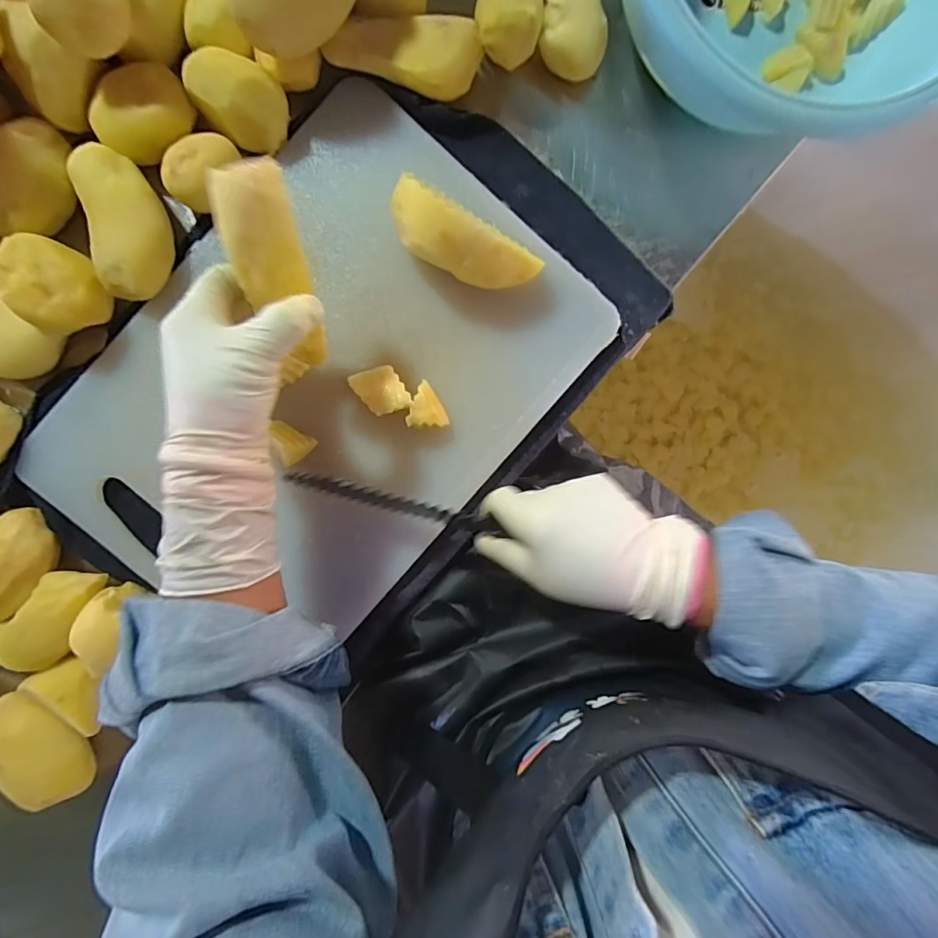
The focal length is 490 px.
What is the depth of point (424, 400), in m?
0.349
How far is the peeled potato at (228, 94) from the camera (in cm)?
33.8
